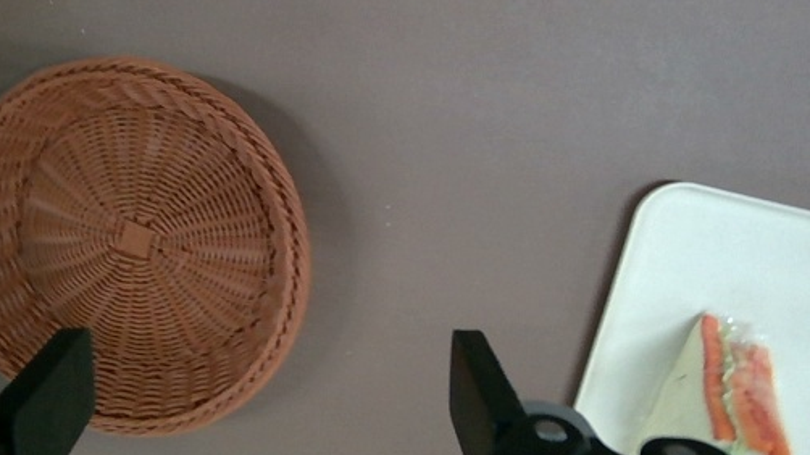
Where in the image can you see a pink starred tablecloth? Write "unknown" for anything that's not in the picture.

unknown

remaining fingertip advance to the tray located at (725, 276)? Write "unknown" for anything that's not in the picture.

about 28.6 centimeters

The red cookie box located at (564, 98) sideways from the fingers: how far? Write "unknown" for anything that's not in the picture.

unknown

